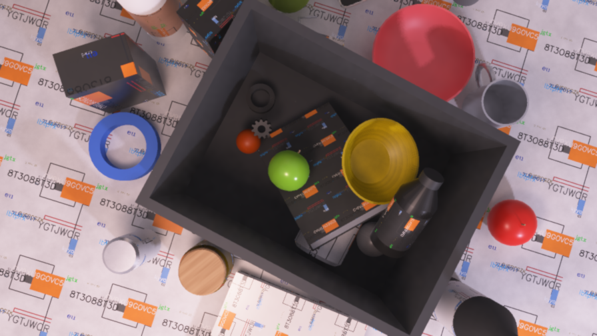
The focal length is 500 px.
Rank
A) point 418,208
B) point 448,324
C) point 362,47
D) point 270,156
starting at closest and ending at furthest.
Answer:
point 418,208, point 448,324, point 270,156, point 362,47

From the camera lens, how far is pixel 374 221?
86.1 centimetres

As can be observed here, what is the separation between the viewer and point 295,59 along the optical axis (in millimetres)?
785

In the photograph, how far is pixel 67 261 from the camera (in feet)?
2.78

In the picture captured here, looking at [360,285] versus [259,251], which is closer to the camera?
[259,251]

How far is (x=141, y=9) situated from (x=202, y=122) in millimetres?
173

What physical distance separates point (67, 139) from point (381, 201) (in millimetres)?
536

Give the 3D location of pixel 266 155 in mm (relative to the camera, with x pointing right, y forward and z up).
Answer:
(-51, 813, 20)

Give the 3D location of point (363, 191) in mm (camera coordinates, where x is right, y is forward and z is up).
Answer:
(92, 718, -33)

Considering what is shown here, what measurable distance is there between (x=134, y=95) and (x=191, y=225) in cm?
27.4

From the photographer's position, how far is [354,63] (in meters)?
0.65

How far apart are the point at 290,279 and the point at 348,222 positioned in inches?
5.21

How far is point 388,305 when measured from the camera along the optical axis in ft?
2.56

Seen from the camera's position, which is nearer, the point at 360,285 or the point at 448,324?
the point at 448,324

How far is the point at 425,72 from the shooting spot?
0.87 meters

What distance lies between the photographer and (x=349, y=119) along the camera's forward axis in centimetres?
86.4

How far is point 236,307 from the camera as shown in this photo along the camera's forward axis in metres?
0.83
